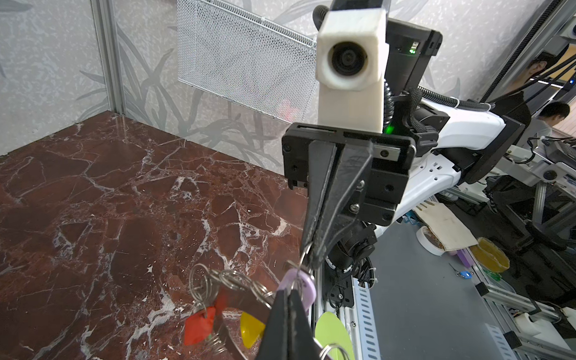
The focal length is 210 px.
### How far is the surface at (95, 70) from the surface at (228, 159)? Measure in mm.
444 mm

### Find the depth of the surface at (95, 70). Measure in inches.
24.3 in

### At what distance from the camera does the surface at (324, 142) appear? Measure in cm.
15.8 cm

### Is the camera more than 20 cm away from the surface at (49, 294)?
yes

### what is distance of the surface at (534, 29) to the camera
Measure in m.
0.478 m

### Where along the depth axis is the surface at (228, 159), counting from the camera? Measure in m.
0.691 m

